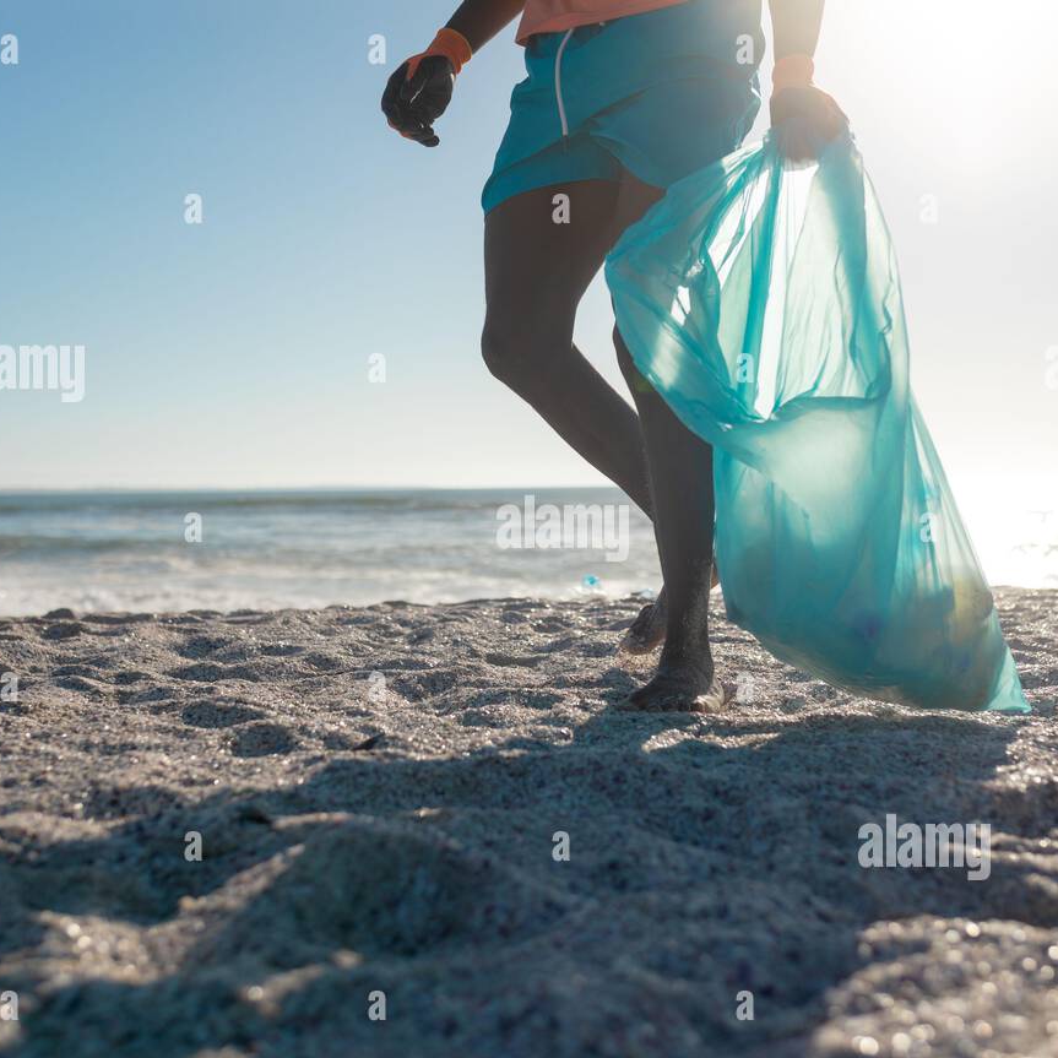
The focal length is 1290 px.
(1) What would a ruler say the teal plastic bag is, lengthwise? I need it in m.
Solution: About 0.80 meters.
